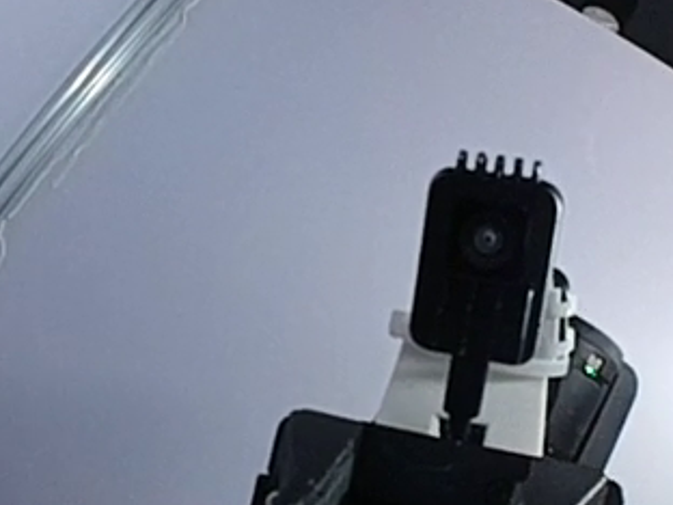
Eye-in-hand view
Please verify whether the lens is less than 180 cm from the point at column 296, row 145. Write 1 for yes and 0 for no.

1

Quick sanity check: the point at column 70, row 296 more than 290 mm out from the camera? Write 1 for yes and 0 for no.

1

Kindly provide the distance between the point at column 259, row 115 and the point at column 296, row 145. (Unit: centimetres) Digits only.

5.4

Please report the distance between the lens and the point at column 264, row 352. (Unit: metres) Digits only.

0.677

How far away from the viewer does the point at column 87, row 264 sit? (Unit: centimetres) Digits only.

71.6

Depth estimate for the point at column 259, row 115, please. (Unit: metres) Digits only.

0.753

